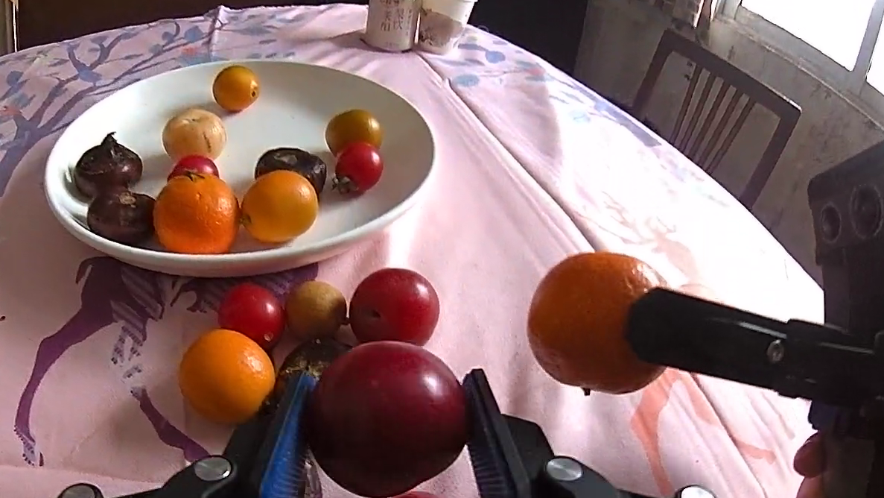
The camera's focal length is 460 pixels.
### From the camera, how far is the white paper cup at (446, 16) (m)? Number only.
0.513

### In the real world, how wide is the large dark red round plum at (385, 417) (m)? Number only.
0.039

### whats closer to the camera the large dark red round plum at (385, 417) or the pale drink can at (392, 13)
large dark red round plum

### What distance is there between the pale drink can at (392, 13) and the brownish round fruit at (316, 309) (m)? Number only.
0.453

